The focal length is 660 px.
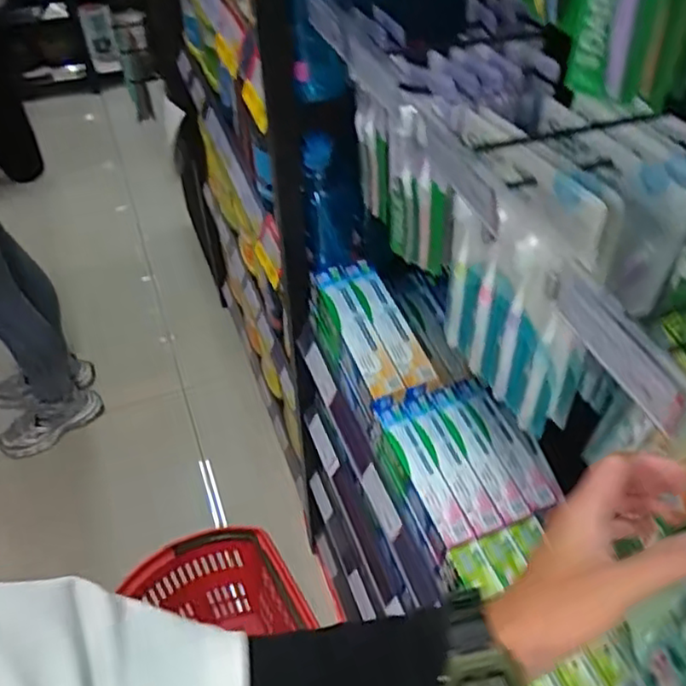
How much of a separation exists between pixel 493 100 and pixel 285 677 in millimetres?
506

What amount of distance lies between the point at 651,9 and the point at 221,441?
5.486 feet

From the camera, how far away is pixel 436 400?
2.597 feet

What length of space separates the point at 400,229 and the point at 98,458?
138.7 cm

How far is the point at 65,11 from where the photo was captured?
8.177 ft

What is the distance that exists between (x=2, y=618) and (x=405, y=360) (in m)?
0.546

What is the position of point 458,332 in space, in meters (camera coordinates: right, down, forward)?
(0.117, -0.011, 0.668)

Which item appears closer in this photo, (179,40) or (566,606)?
(566,606)

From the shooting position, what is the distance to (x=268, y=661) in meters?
0.379

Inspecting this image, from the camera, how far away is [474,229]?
56.2 cm

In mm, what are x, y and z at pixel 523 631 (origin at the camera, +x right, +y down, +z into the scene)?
(95, 152, 346)

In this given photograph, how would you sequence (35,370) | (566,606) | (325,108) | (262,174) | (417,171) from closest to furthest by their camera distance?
1. (566,606)
2. (417,171)
3. (325,108)
4. (262,174)
5. (35,370)

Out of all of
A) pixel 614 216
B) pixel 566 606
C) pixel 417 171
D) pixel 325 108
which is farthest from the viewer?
pixel 325 108

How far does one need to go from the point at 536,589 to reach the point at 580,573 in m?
0.025

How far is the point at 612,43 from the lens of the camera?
35.5cm

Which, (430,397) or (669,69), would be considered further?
(430,397)

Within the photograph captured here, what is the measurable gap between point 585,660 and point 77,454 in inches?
59.88

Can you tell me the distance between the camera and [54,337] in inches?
59.61

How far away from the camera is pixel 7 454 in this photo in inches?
65.90

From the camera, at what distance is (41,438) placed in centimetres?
169.0

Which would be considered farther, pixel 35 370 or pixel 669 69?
pixel 35 370

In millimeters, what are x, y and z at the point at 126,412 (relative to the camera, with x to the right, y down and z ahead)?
(-587, 189, 1804)

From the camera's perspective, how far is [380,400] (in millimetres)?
776
